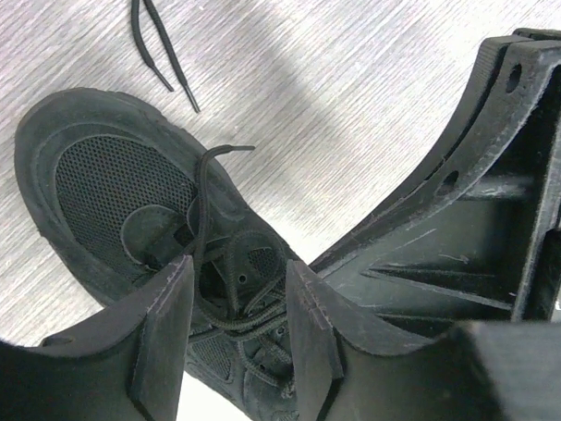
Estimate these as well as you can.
Camera-to-spot at column 63, row 344 range? 6.2 cm
Say how much deeper the spot at column 268, row 38 sits than the spot at column 546, row 150. 13.8 cm
Which is closest to the camera between the spot at column 432, row 264 and the spot at column 242, row 97? the spot at column 432, row 264
